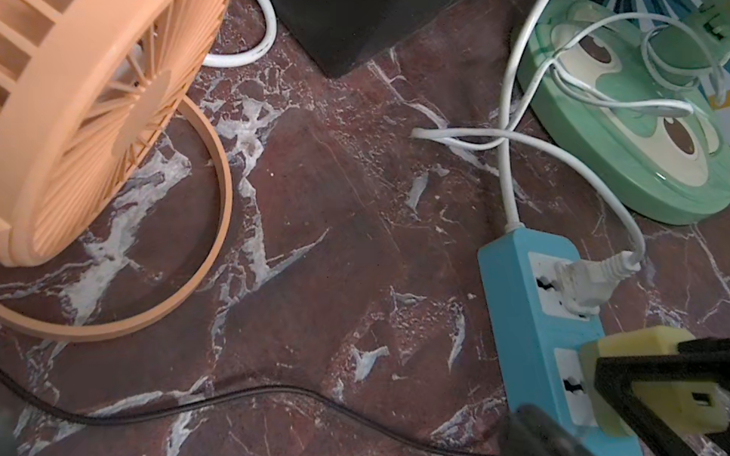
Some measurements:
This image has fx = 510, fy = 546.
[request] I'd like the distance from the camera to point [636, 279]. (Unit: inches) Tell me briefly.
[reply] It's roughly 16.5 inches from the lens.
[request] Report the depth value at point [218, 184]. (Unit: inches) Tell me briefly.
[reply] 10.5 inches from the camera.
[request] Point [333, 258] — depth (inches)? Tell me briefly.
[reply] Point [333, 258] sits about 11.4 inches away.
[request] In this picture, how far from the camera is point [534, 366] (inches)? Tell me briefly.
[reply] Somewhere near 11.9 inches.
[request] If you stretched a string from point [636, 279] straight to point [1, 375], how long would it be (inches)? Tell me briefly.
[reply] Around 15.8 inches, point to point.
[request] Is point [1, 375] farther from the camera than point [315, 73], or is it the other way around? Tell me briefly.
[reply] Looks like point [315, 73].
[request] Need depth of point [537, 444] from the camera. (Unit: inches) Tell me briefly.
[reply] Roughly 3.9 inches.
